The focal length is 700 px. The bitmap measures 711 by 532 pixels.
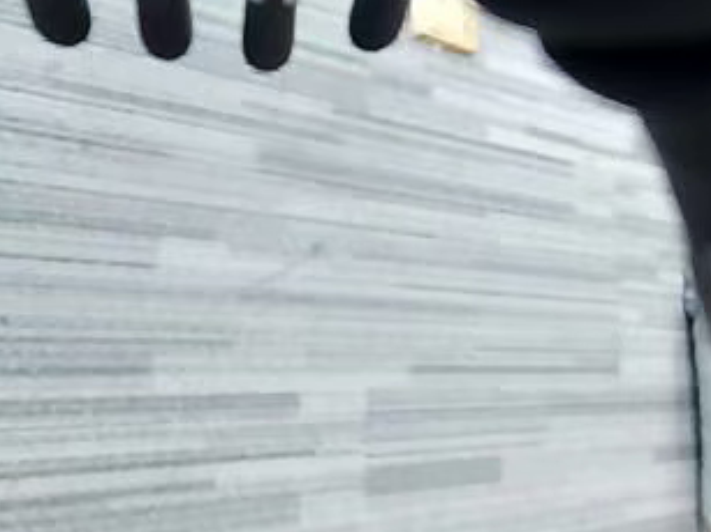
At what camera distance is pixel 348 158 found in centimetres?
78.2

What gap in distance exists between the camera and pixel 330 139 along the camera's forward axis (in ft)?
2.517

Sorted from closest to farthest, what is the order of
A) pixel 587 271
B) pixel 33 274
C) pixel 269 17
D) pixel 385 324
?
pixel 269 17 → pixel 33 274 → pixel 385 324 → pixel 587 271

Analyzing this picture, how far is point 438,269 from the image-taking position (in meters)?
0.865

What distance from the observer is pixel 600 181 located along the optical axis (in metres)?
1.069

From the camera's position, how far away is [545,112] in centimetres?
99.8

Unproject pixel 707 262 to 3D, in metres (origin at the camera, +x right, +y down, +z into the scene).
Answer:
(0.094, -0.002, 0.205)

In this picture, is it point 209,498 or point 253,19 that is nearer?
point 253,19

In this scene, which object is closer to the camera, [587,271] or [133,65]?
[133,65]

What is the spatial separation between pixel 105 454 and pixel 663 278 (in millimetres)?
891

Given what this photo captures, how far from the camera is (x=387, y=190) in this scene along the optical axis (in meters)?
0.818

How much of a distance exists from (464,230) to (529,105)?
0.220 metres

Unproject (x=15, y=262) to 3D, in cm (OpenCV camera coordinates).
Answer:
(-28.7, -0.1, 55.7)

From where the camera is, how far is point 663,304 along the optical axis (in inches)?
45.41

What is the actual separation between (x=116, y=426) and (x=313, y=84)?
0.406m

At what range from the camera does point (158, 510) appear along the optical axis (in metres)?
0.637

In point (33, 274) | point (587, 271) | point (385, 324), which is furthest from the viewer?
point (587, 271)

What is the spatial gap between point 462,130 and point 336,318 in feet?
0.994

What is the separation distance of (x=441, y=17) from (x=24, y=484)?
69.8 centimetres

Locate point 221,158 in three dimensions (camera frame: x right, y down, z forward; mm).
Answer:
(-136, -107, 682)

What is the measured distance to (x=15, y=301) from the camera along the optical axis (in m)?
0.558

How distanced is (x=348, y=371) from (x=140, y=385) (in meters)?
0.238

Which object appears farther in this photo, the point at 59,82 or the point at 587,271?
the point at 587,271
